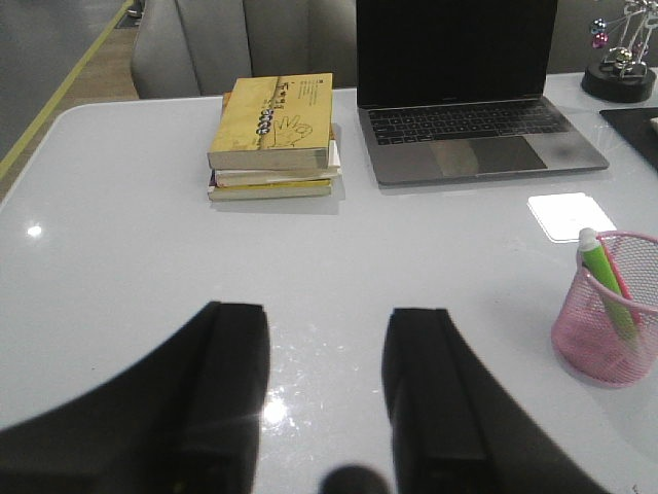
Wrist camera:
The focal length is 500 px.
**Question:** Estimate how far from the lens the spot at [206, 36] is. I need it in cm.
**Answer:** Around 104.0 cm

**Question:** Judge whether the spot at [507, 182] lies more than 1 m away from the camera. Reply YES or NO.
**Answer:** NO

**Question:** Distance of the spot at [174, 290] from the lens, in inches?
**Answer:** Around 20.3 in

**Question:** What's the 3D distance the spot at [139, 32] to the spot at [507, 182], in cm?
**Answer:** Around 74.3 cm

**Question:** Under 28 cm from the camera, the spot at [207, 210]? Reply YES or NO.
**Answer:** NO

